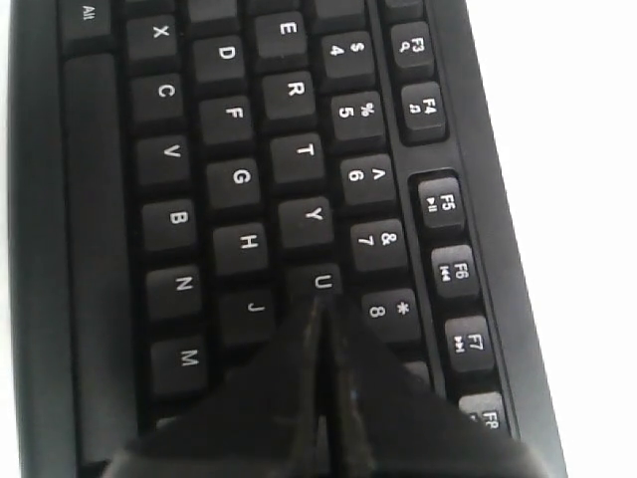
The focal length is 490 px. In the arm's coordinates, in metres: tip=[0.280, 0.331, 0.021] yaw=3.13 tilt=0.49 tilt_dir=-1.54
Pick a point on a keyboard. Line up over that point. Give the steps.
Keyboard: pixel (99, 250)
Where the gripper would land: (323, 350)
Gap right in the image ≈ -0.063 m
Gap up in the image ≈ 0.026 m
Image right, in the arm's axes = (cos(yaw), sin(yaw)) = (cos(3.13), sin(3.13)) = (-1.000, 0.012)
Image up, in the arm's axes = (-sin(yaw), cos(yaw)) = (-0.012, -1.000)
Move = gap right × image right + gap up × image up = -0.063 × (-1.000, 0.012) + 0.026 × (-0.012, -1.000) = (0.063, -0.027) m
New position = tip + move = (0.280, 0.331) + (0.063, -0.027) = (0.343, 0.304) m
Length of the move = √(0.063² + (-0.027)²) = 0.069 m
Already lined up (within 0.02 m)? 0.069 ≥ 0.02, so no
